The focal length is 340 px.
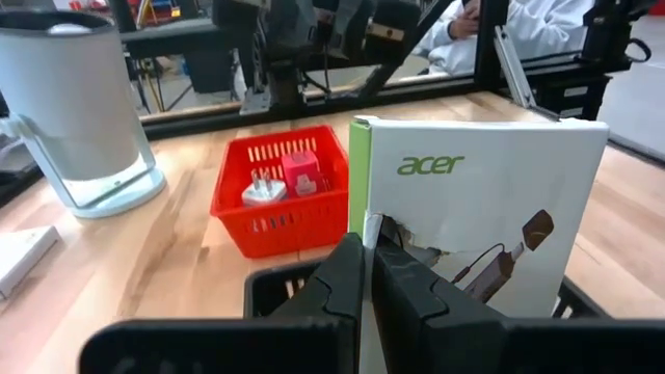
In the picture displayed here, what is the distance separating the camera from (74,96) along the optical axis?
30.1cm

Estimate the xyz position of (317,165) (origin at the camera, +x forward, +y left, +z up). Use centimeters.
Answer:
(34.6, 1.8, 2.5)

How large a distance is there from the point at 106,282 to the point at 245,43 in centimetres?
73.3

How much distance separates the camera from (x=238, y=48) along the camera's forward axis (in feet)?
2.826

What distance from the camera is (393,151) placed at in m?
0.092

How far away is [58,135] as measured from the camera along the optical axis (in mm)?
315

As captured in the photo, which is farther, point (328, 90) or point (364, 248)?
point (328, 90)

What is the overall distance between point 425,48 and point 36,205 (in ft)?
4.939

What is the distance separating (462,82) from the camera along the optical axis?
0.602 m

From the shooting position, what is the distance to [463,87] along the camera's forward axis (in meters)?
0.598

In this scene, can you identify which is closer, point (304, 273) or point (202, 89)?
point (304, 273)

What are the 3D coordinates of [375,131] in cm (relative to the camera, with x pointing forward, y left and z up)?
(9.0, -1.1, 1.6)

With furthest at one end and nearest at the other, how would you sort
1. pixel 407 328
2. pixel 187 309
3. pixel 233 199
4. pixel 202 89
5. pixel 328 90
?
1. pixel 202 89
2. pixel 328 90
3. pixel 233 199
4. pixel 187 309
5. pixel 407 328

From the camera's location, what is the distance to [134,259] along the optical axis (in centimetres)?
29.4

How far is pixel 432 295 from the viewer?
0.066 metres

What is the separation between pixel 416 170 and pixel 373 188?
0.043 ft

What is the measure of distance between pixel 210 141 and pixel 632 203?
0.521 meters

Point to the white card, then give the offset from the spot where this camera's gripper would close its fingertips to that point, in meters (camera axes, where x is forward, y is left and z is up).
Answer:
(488, 224), offset (-0.005, -0.038, 0.008)
